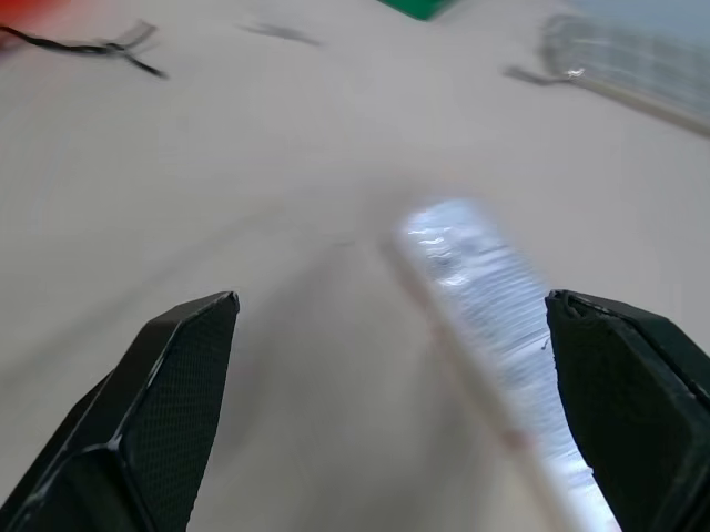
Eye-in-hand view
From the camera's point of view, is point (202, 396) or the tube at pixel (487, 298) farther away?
the tube at pixel (487, 298)
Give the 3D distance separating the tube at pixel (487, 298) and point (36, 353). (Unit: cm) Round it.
16 cm
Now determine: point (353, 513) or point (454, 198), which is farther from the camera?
point (454, 198)
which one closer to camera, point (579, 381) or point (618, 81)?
point (579, 381)
